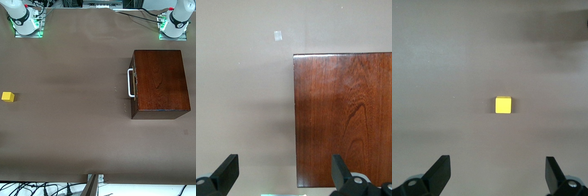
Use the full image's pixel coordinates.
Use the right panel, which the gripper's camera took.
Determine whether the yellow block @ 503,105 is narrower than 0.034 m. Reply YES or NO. NO
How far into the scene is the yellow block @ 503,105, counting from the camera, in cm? The depth is 52 cm.
